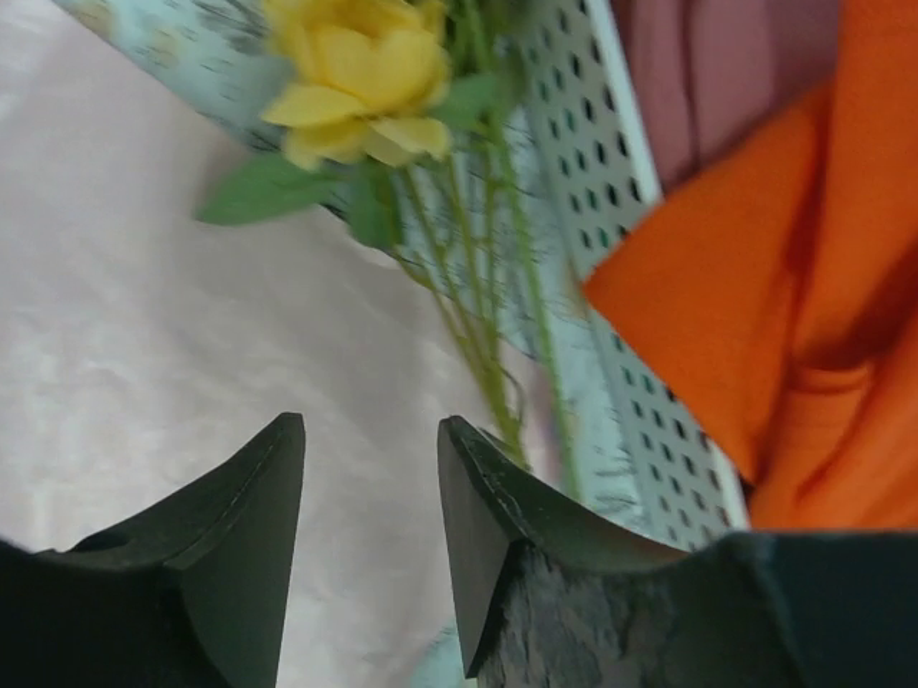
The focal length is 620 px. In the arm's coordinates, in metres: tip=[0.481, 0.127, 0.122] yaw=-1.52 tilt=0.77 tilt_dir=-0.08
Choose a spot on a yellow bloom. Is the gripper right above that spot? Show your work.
Yellow bloom: pixel (360, 46)
Spot straight below the gripper: (340, 364)
Gap right in the image: about 0.003 m
Gap up in the image: about 0.107 m
Image right, in the arm's axes = (cos(yaw), sin(yaw)) = (cos(-1.52), sin(-1.52)) = (0.051, -0.999)
Image up, in the arm's axes = (-sin(yaw), cos(yaw)) = (0.999, 0.051)
Move = gap right * image right + gap up * image up = 0.003 * (0.051, -0.999) + 0.107 * (0.999, 0.051) = (0.107, 0.002) m
Goal = tip + move = (0.481, 0.127) + (0.107, 0.002) = (0.588, 0.129) m
Length of the move = sqrt(0.107^2 + 0.002^2) = 0.107 m
Lined up (within 0.02 m)? 0.107 >= 0.02, so no
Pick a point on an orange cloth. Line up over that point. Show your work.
Orange cloth: pixel (783, 290)
Spot straight below the gripper: (340, 364)
Gap right in the image: about 0.126 m
Gap up in the image: about 0.032 m
Image right, in the arm's axes = (cos(yaw), sin(yaw)) = (cos(-1.52), sin(-1.52)) = (0.051, -0.999)
Image up, in the arm's axes = (-sin(yaw), cos(yaw)) = (0.999, 0.051)
Move = gap right * image right + gap up * image up = 0.126 * (0.051, -0.999) + 0.032 * (0.999, 0.051) = (0.038, -0.124) m
Goal = tip + move = (0.481, 0.127) + (0.038, -0.124) = (0.519, 0.003) m
Length of the move = sqrt(0.038^2 + (-0.124)^2) = 0.130 m
Lined up before moving (within 0.02 m)? 0.130 >= 0.02, so no
